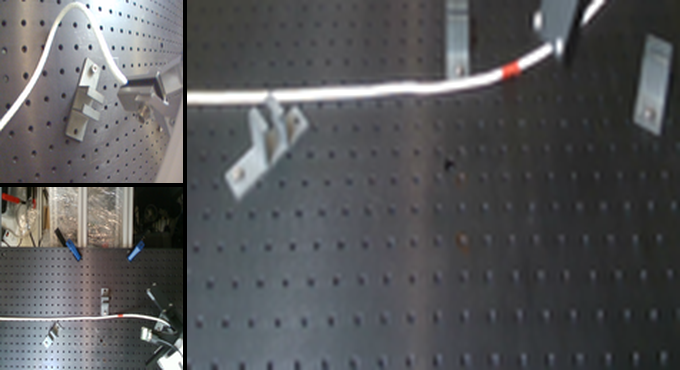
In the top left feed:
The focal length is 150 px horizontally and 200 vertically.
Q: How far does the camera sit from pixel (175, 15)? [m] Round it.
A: Around 0.43 m.
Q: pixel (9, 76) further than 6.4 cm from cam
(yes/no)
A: Yes.
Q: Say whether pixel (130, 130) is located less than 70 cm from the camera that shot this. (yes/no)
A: Yes.
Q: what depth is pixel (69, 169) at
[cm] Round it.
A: Pixel (69, 169) sits about 21 cm away.
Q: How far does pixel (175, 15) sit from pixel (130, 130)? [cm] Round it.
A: It's about 35 cm.
